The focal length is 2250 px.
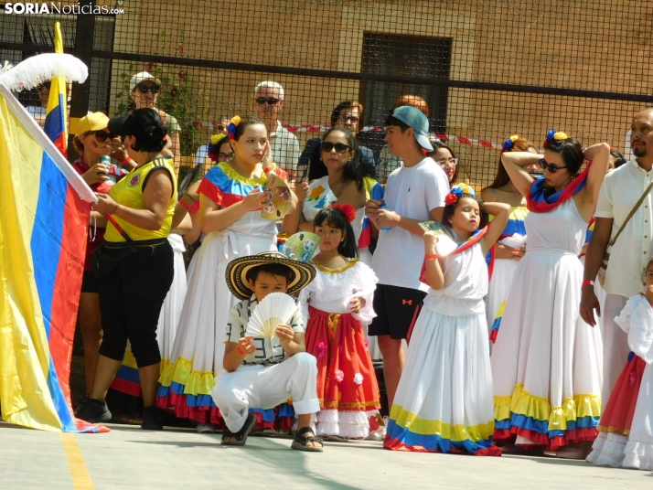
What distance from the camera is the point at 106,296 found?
47.5 feet

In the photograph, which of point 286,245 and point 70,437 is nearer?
point 70,437

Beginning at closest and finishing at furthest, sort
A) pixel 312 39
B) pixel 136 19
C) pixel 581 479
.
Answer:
pixel 581 479, pixel 136 19, pixel 312 39

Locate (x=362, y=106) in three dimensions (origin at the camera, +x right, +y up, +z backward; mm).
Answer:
(304, 1165, -18891)

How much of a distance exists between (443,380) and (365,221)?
8.67ft

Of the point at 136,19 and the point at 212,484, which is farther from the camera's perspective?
the point at 136,19

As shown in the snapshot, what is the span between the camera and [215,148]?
1645 cm

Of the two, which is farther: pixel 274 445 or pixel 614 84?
pixel 614 84

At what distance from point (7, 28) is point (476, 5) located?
6835mm

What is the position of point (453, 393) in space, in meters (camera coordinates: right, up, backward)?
(0.79, -0.92, -13.98)

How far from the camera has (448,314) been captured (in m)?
14.3

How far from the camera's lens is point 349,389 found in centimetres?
1468

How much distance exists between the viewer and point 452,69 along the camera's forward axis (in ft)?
70.7

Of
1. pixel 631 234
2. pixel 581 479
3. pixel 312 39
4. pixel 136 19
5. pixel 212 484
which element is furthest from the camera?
pixel 312 39

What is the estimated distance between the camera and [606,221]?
14.2 m

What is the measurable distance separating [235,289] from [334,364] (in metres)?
1.26

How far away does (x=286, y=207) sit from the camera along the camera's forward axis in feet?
48.2

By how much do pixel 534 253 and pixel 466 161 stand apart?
8.40 meters

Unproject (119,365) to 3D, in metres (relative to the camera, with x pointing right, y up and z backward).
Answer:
(-1.34, -0.78, -14.49)

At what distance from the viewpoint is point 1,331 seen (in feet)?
40.3

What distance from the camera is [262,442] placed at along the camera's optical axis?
1356cm

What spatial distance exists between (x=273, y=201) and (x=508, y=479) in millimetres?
4002

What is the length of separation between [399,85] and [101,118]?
4531mm
